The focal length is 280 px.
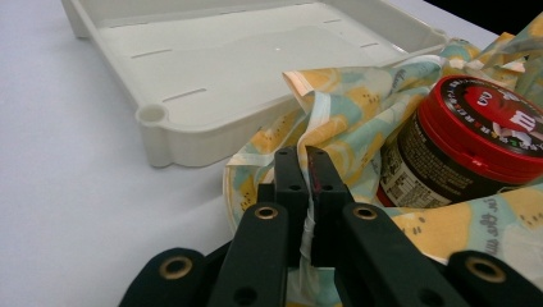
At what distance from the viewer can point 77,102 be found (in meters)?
0.19

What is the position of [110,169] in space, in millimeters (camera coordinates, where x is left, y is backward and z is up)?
(93, -160, -9)

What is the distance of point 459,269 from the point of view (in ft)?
0.18

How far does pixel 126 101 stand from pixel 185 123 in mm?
47

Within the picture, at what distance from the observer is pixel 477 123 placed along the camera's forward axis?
12.7 centimetres

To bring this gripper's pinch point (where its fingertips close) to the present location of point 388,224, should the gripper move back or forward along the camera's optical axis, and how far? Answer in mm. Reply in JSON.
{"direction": "back", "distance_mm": 47}

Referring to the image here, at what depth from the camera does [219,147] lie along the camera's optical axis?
0.16 metres

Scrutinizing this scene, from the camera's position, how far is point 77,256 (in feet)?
0.42

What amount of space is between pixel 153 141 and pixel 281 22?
9.58 inches

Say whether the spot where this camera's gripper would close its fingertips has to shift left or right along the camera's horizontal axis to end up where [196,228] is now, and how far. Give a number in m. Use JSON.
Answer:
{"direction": "left", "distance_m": 0.049}

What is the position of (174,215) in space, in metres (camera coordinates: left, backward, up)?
(0.052, -0.149, -0.033)

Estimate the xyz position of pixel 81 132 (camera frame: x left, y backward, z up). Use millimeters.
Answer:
(120, -174, 14)

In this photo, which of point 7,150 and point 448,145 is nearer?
point 448,145

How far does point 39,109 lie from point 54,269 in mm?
114

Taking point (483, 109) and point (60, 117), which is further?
point (60, 117)

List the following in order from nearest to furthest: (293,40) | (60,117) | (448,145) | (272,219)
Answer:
(272,219) < (448,145) < (60,117) < (293,40)

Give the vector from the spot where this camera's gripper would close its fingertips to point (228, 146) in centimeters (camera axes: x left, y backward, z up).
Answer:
(3.6, -5.4, 1.2)

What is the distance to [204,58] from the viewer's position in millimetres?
249

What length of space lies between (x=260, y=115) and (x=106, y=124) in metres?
0.10

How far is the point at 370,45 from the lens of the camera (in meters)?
0.33

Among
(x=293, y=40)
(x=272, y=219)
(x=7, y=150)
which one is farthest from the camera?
(x=293, y=40)

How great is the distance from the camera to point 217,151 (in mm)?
164

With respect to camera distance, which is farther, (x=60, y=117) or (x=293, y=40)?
(x=293, y=40)

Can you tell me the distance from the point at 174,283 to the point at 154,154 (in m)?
0.12

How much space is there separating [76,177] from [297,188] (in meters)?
0.14

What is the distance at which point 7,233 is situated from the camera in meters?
0.13

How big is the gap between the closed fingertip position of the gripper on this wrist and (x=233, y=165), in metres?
0.03
